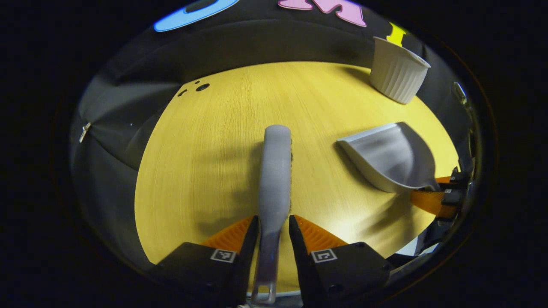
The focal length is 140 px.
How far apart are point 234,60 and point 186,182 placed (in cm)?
50.1

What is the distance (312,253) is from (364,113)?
0.345m

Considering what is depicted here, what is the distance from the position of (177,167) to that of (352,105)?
447 mm

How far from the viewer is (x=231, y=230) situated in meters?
0.103

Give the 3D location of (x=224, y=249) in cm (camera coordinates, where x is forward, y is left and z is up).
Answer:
(7.1, 3.5, -7.5)

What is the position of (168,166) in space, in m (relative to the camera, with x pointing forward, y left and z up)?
(0.246, 0.240, -0.025)

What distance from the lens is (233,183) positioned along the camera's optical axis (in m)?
0.212

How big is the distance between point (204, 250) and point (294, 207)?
14.7 centimetres

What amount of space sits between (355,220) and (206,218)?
23.6 centimetres

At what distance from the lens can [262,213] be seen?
0.126 m

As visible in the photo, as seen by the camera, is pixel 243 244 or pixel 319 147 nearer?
pixel 243 244

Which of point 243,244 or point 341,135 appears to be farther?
point 341,135

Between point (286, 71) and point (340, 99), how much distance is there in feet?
0.742

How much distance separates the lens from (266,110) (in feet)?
0.955

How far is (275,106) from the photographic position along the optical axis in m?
0.295

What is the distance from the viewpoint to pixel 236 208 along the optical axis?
19.1cm

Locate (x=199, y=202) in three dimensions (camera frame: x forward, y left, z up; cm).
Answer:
(20.0, 12.7, -8.9)

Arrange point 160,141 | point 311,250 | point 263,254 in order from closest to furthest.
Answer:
point 311,250 < point 263,254 < point 160,141

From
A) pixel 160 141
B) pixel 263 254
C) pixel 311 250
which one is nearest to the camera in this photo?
pixel 311 250

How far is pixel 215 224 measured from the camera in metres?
0.178

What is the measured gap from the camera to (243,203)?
194 mm

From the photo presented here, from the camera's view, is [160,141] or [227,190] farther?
[160,141]

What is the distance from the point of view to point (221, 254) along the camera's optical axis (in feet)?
0.198
